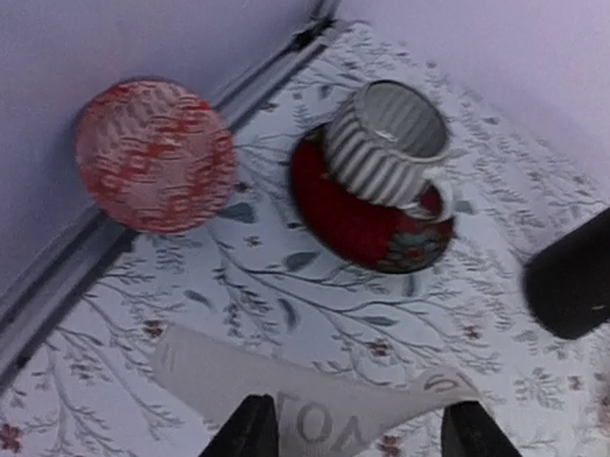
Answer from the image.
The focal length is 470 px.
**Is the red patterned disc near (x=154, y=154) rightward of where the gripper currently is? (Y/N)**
N.

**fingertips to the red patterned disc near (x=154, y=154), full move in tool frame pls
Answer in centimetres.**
left by 15.3, then down by 3.4, then forward by 23.8

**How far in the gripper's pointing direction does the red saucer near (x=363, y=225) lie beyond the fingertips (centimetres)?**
26.7

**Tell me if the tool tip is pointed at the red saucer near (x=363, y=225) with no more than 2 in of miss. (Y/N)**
N.

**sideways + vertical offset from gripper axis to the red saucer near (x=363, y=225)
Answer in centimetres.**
right by 0.3, then down by 11.1

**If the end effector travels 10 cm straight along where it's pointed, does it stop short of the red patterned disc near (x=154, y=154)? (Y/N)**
Y.

